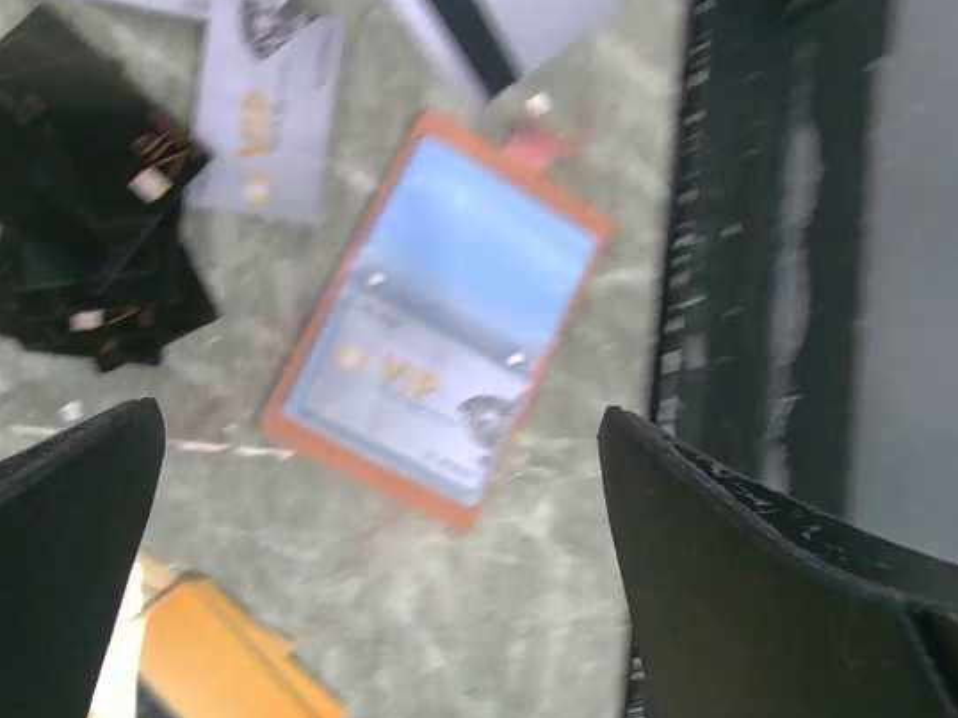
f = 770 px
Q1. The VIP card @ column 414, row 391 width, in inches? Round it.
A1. 4in

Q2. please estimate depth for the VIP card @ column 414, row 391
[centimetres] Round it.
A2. 33cm

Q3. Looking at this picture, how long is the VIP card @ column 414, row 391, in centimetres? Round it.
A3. 16cm

